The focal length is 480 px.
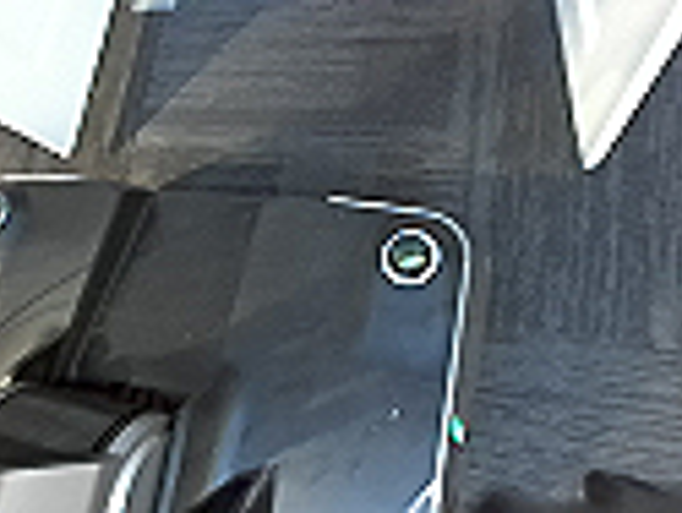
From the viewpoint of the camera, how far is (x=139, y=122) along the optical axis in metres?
0.911

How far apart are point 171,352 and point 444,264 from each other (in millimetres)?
304

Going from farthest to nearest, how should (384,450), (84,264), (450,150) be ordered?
1. (450,150)
2. (84,264)
3. (384,450)

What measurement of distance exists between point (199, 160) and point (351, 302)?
0.529 meters

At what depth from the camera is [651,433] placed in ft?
2.031

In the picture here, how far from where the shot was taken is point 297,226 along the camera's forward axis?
1.640 feet

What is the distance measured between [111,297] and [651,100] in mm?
786

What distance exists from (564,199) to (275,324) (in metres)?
0.480

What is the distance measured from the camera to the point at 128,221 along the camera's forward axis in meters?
0.584

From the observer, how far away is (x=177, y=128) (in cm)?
88.7

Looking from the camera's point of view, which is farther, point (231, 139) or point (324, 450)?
point (231, 139)

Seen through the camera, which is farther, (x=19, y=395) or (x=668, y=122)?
(x=668, y=122)

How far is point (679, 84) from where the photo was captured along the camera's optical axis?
27.00 inches

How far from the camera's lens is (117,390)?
0.513 meters

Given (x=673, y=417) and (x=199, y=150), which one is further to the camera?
(x=199, y=150)

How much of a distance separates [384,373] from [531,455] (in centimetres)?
35.2

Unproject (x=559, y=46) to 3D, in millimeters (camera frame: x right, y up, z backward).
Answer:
(343, 330, -744)

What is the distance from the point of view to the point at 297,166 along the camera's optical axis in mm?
813

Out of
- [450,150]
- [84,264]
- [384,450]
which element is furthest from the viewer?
[450,150]

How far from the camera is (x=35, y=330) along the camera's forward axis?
53.8 centimetres

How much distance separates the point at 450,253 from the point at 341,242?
0.108 meters

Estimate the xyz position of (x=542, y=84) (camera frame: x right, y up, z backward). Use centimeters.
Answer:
(31.5, 26.8, -74.0)

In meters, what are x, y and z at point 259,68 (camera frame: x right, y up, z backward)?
(-0.149, 0.343, -0.873)
